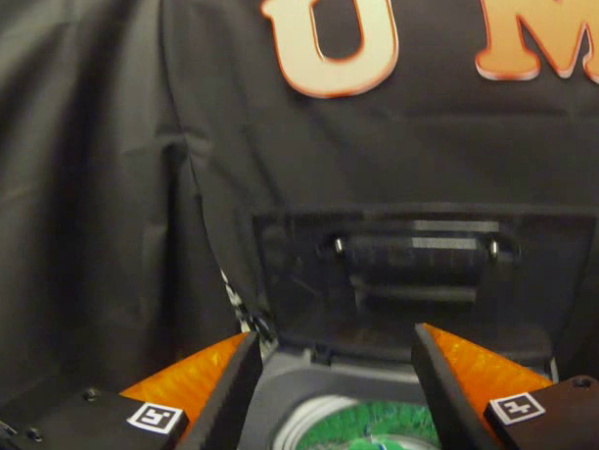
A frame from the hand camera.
(1) Give me the range from the camera to the top-loading washing machine at (286, 391).
Solution: 37.4 centimeters
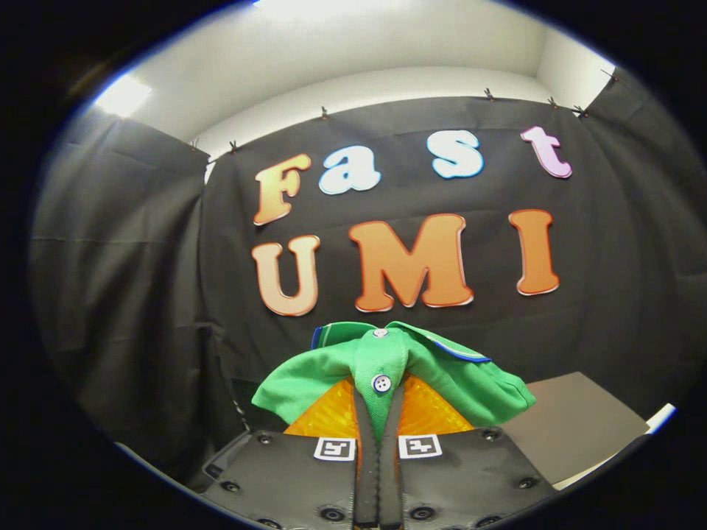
(2) Give me the range from the camera to the surface at (185, 191).
Solution: 103.5 centimeters
